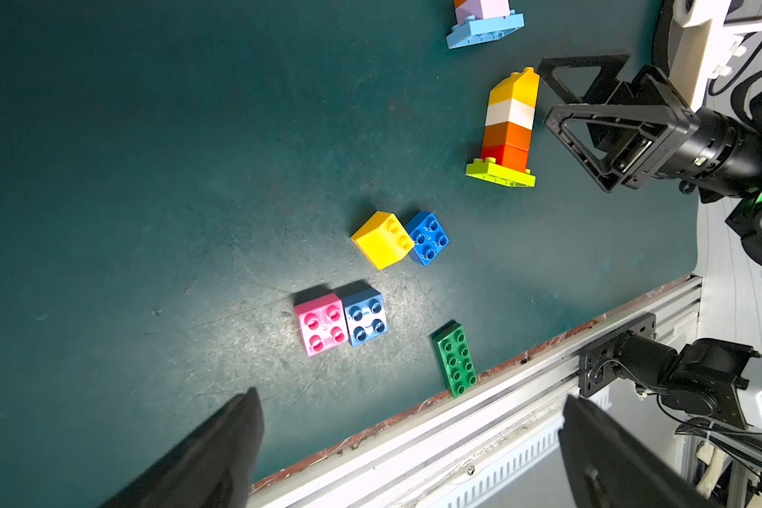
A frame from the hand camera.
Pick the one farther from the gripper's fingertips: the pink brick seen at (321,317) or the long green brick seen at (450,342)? The long green brick.
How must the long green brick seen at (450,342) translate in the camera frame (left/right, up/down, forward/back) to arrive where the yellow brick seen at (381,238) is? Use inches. 2.4 inches left, then 3.7 inches up, then 2.7 inches back.
